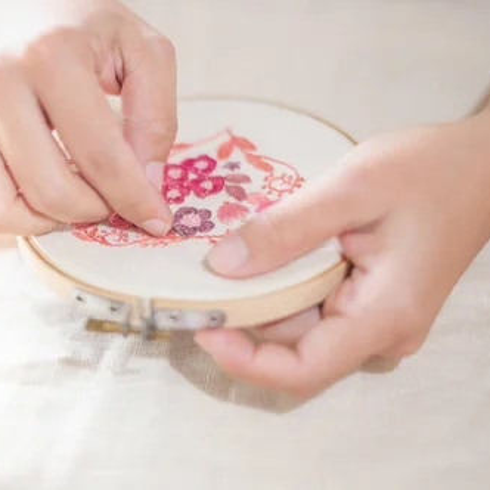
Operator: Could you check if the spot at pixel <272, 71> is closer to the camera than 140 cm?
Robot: yep
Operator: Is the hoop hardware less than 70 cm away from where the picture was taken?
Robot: yep
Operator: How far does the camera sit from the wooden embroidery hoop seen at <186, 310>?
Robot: approximately 46.7 cm
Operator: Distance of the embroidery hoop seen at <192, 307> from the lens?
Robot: approximately 46.6 cm
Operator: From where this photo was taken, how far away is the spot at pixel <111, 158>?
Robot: approximately 47.9 cm
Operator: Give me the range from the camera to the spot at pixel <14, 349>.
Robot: approximately 51.4 cm
